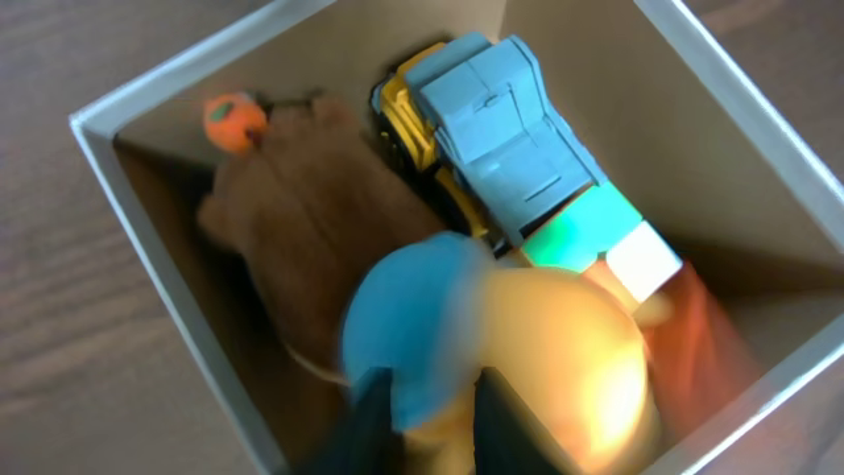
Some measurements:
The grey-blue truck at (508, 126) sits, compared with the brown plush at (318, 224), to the right in the photo.
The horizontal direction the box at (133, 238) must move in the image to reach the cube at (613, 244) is right.
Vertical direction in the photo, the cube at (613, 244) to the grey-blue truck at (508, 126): up.
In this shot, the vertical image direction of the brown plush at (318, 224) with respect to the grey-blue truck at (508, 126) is down.
